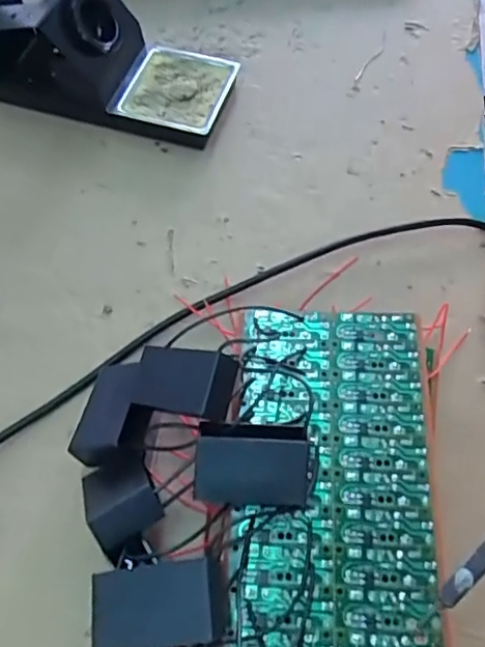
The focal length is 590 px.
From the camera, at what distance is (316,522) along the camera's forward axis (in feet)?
0.886

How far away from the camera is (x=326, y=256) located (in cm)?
34.6

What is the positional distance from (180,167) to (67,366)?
147 mm

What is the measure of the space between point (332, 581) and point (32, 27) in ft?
1.130

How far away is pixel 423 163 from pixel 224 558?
26.7 centimetres

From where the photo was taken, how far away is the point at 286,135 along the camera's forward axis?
0.394 m

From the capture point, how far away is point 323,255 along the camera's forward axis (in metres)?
0.346

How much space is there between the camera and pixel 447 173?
0.374 m

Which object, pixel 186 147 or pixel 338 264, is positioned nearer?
pixel 338 264

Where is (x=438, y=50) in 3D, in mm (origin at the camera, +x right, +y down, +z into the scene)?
(148, -206, 420)

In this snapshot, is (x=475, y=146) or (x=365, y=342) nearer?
(x=365, y=342)

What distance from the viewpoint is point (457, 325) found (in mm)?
331

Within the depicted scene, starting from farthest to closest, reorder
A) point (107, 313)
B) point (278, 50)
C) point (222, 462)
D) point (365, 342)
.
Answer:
point (278, 50) > point (107, 313) > point (365, 342) > point (222, 462)

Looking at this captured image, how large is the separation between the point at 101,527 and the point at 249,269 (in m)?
0.162

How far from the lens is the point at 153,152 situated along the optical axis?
0.397 metres

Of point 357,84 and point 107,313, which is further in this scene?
point 357,84

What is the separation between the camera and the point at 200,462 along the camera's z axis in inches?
10.11

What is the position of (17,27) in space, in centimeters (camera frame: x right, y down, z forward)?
(-13.6, -17.9, 35.6)

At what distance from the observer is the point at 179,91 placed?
392mm

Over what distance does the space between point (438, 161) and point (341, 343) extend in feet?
0.528

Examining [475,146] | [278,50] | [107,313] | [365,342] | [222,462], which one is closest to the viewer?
[222,462]

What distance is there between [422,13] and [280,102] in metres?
0.141

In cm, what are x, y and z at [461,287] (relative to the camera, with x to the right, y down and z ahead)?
(13.0, -2.1, 34.1)
